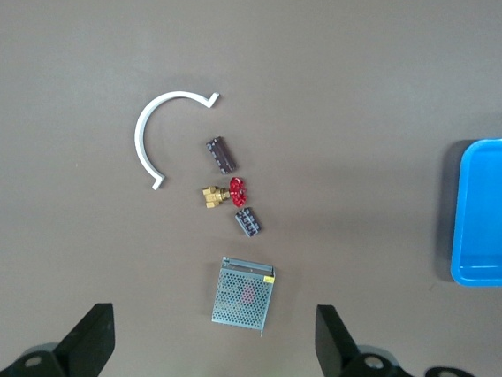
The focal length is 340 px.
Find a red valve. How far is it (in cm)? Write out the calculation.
Position in the image: (238, 195)
Endpoints: (238, 177), (238, 206)
Size in pixels = 206 - 177 = 29 px
Physical size ~ 5.0 cm
Distance from the camera = focal length * physical size / size in pixels = 340 * 5.0 / 29 = 58.6 cm
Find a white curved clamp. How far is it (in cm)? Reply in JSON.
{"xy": [209, 102], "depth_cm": 57.5}
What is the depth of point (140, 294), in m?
0.68
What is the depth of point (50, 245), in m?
0.66
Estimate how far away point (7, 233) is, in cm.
66.1
